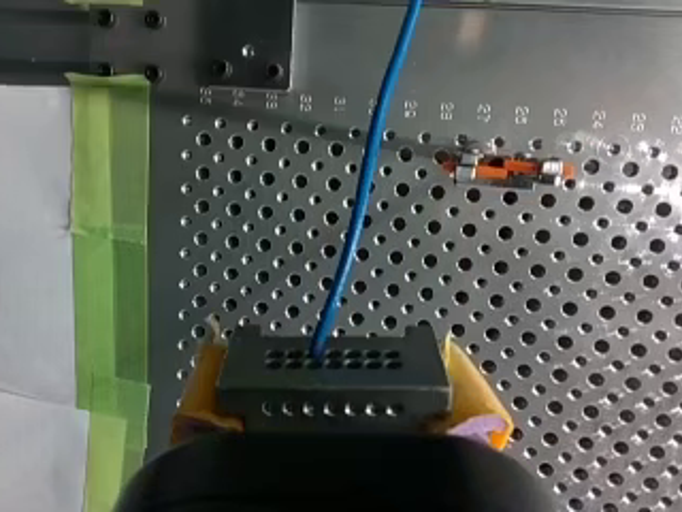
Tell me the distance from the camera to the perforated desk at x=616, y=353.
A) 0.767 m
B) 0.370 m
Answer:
B
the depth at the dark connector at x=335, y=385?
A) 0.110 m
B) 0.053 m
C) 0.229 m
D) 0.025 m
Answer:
A
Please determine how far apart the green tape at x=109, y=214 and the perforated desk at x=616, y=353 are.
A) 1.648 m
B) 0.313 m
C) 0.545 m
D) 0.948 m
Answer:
B
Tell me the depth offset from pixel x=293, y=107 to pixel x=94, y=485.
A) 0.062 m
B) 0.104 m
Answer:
A
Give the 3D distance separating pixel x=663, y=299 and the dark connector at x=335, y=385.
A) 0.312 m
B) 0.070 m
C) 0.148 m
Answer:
A
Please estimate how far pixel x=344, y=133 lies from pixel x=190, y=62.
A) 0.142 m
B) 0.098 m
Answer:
B
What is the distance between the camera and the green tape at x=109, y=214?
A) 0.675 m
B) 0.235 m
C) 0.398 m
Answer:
C
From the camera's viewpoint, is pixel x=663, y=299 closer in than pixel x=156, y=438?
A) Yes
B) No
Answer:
A
